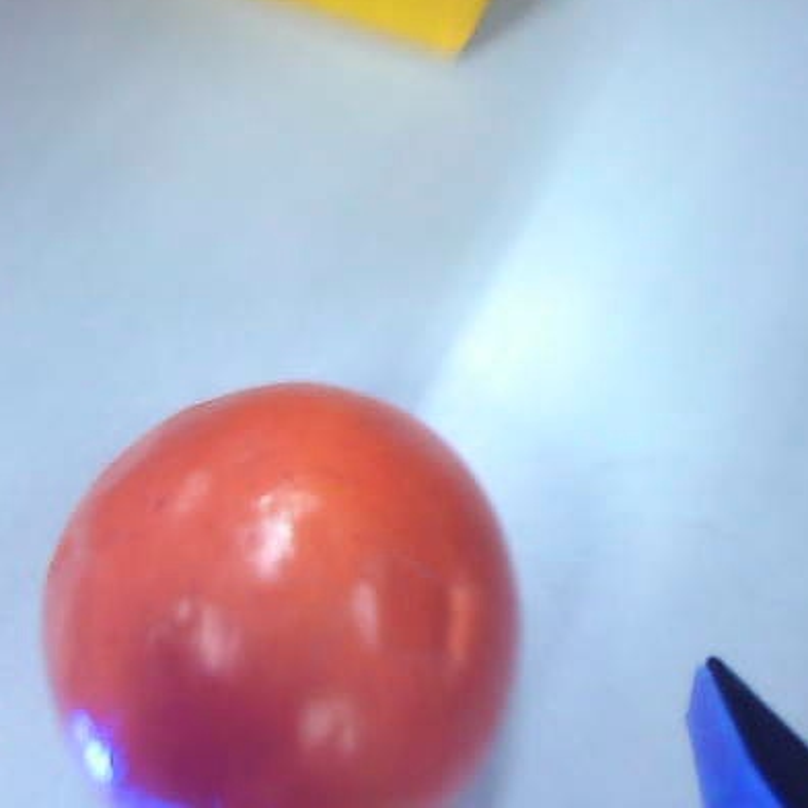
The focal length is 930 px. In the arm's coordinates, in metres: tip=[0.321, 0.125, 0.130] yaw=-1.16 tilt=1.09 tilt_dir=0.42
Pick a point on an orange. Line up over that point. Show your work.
Orange: pixel (282, 603)
Where the gripper would land: (366, 733)
Error right in the image: about -0.013 m
Error up in the image: about 0.016 m
Image right, in the arm's axes = (cos(yaw), sin(yaw)) = (cos(-1.16), sin(-1.16)) = (0.399, -0.917)
Image up, in the arm's axes = (-sin(yaw), cos(yaw)) = (0.917, 0.399)
Move = error right * image right + error up * image up = -0.013 * (0.399, -0.917) + 0.016 * (0.917, 0.399) = (0.009, 0.018) m
Goal = tip + move = (0.321, 0.125) + (0.009, 0.018) = (0.330, 0.143) m
Distance to move = sqrt(0.009^2 + 0.018^2) = 0.02012 m
Already lined up (within 0.02 m)? 0.02012 >= 0.02, so no
